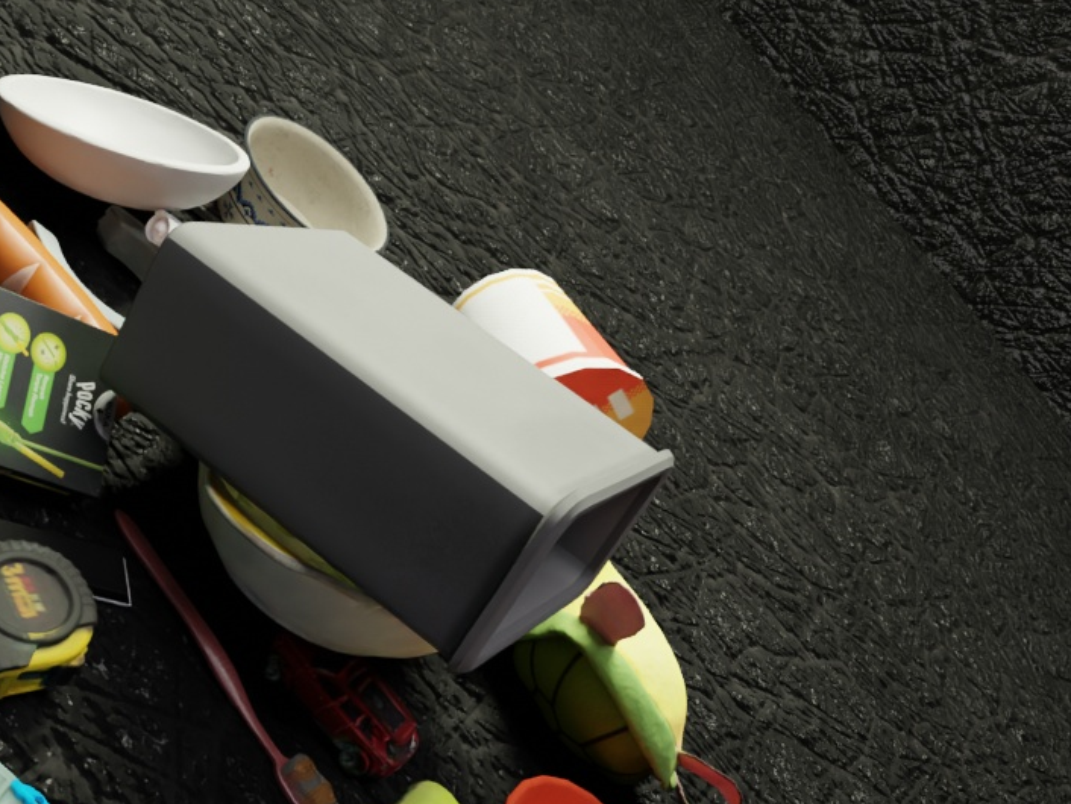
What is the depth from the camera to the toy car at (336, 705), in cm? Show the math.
Edge pixels: (281, 633), (391, 775)
Physical size parallel to the image plane ~ 9.1 cm
Size in the image = sqrt((391 - 281)**2 + (775 - 633)**2) = 180 px
Focal length ~ 1390 px
Distance from the camera = focal length * physical size / size in the image = 1390 * 9.1 / 180 = 70.3 cm
